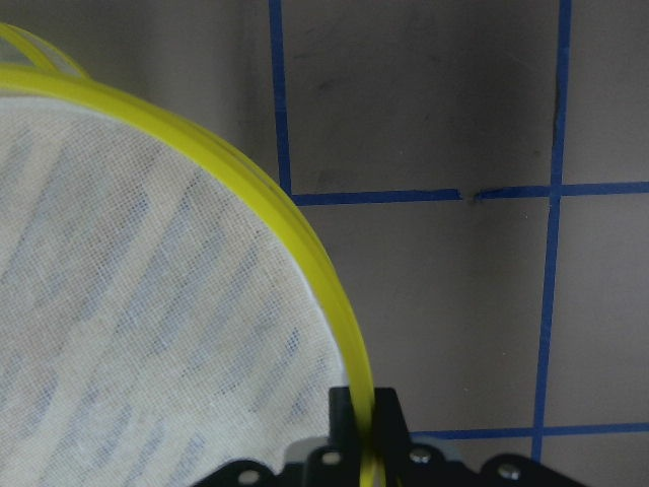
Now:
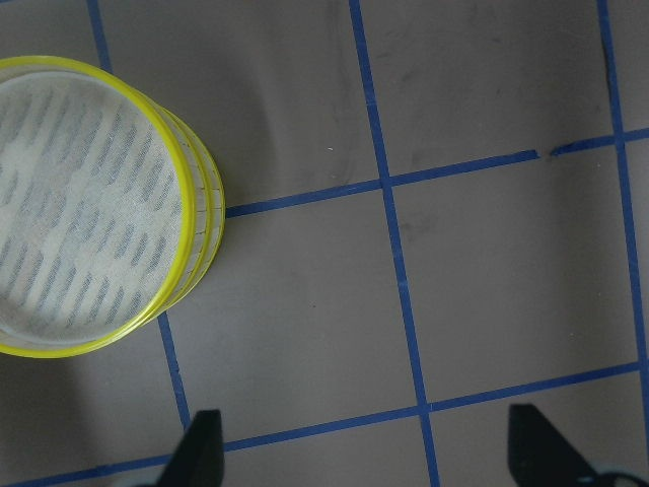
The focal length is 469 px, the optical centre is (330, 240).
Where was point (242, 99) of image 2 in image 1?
[134, 84]
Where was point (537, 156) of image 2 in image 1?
[459, 197]
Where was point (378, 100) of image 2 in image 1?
[289, 108]
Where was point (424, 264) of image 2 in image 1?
hidden
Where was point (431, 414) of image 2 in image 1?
hidden
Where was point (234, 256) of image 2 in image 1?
hidden
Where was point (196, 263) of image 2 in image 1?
hidden
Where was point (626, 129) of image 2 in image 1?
[565, 181]
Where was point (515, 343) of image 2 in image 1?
[405, 389]
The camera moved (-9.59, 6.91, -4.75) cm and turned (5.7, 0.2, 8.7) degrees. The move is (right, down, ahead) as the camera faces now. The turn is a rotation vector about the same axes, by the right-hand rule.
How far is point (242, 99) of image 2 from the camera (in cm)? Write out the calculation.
Same point in image 1: (134, 84)
Lens distortion: small
Without the rotation = (134, 84) rotated by (-5.7, -0.2, -8.7) degrees = (119, 164)
Shift in x = 119 − 242 = -123 px
Pixels from centre = 119 − 330 = -211 px
Depth = (focal length × move right − pixels from centre × move ahead) ÷ shift = (469 × (-9.59) − (-211) × (-4.75)) ÷ (-123) = (-4497.71 − 1002.25) ÷ (-123) = -5499.96 ÷ (-123) = 44.7 cm
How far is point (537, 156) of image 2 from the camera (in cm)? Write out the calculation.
Same point in image 1: (459, 197)
Lens distortion: small
Without the rotation = (459, 197) rotated by (-5.7, -0.2, -8.7) degrees = (452, 225)
Shift in x = 452 − 537 = -85 px
Pixels from centre = 452 − 330 = 122 px
Depth = (focal length × move right − pixels from centre × move ahead) ÷ shift = (469 × (-9.59) − 122 × (-4.75)) ÷ (-85) = (-4497.71 − (-579.5)) ÷ (-85) = -3918.21 ÷ (-85) = 46.1 cm
